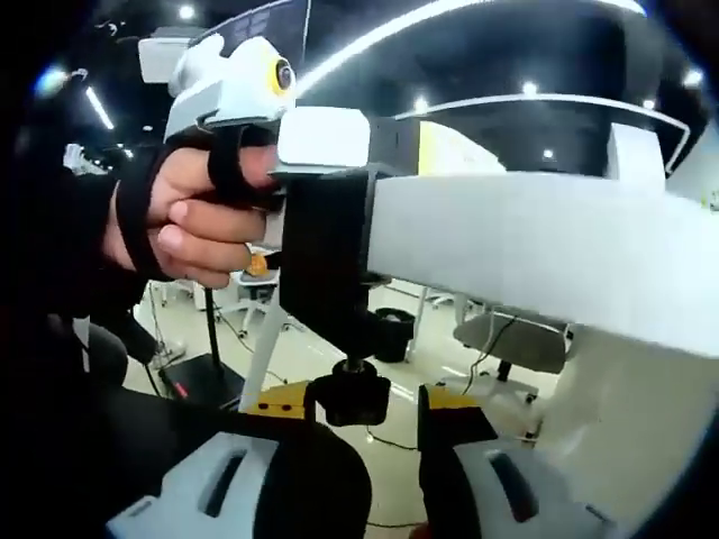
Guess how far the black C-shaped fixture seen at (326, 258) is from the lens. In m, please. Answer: approximately 0.072 m
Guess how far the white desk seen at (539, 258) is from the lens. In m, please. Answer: approximately 0.033 m
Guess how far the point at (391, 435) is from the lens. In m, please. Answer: approximately 0.789 m
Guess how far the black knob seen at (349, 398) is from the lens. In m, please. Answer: approximately 0.091 m
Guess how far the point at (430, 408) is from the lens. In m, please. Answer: approximately 0.079 m
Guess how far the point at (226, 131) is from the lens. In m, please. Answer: approximately 0.071 m
